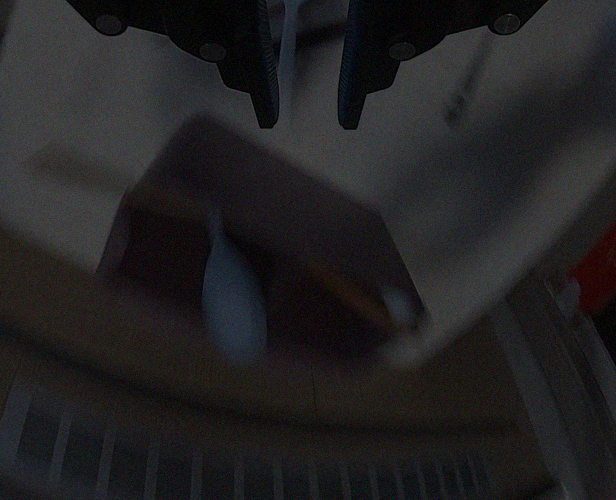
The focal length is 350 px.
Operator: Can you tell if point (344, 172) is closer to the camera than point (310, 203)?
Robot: No
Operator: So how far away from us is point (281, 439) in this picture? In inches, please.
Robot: 11.9 inches
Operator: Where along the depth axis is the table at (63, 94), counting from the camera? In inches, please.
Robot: 7.3 inches
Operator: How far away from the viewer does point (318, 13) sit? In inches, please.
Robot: 7.0 inches
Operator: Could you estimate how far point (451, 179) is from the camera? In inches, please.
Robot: 10.5 inches
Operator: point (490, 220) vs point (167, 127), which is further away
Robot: Point (490, 220)
